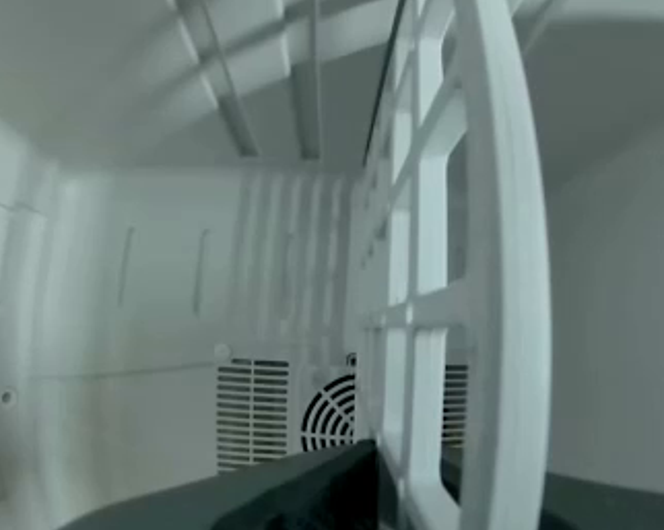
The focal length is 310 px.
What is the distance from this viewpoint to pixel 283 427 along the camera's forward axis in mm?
183

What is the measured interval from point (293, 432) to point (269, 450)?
2.1cm

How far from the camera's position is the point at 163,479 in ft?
0.593

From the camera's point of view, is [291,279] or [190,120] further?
[291,279]

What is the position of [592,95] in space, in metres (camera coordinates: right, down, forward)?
(0.118, -0.083, 0.107)

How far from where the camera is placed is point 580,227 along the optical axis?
16.2cm

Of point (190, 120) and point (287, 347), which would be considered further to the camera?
point (287, 347)

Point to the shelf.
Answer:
[473,174]

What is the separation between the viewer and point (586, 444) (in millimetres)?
137

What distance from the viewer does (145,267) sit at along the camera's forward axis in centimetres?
20.2

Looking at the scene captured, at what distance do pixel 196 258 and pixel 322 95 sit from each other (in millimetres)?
128

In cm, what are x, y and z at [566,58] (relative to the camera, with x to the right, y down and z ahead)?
(9.2, -8.8, 9.4)

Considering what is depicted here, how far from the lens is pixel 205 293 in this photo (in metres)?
0.198

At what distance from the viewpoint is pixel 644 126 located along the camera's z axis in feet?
0.352

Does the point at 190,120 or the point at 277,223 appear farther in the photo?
the point at 277,223

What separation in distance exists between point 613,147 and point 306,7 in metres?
0.173

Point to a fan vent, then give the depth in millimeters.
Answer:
[328,417], 182 millimeters

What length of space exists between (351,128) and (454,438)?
20.6 cm

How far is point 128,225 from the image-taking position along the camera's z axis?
20.6cm
